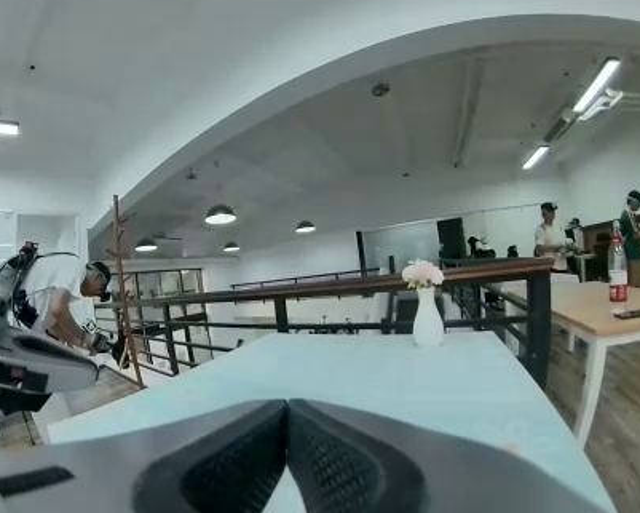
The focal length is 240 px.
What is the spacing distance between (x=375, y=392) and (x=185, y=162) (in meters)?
2.17

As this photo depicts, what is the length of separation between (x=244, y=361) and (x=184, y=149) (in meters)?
1.70

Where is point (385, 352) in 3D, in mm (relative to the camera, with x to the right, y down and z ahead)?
(227, 319, 776)

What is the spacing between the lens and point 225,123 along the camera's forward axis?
4.912 feet

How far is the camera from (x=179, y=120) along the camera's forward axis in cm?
171.5

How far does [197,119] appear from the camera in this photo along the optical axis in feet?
5.24

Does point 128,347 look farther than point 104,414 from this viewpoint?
Yes

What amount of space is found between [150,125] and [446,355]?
2.94 m

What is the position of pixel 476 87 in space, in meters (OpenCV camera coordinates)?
(2.288, -2.442, 2.887)

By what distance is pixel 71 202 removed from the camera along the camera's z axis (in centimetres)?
245.4

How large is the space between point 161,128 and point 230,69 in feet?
2.95

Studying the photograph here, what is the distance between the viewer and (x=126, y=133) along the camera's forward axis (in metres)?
2.23

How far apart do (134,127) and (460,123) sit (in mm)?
5098

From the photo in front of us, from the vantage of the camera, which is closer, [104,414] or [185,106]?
[104,414]

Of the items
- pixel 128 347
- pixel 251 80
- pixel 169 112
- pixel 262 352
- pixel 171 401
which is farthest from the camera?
pixel 169 112

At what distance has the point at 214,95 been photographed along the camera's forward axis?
5.015ft

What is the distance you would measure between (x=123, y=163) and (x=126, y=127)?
51.1 centimetres

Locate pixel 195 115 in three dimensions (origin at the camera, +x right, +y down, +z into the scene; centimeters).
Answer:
(-93.2, -112.5, 161.4)

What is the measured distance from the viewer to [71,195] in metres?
2.45

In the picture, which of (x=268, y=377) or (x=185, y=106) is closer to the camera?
(x=268, y=377)

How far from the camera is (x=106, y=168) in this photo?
2500 millimetres

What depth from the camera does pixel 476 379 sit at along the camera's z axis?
499 mm

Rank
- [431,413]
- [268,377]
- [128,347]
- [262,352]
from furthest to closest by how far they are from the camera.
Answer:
[128,347]
[262,352]
[268,377]
[431,413]
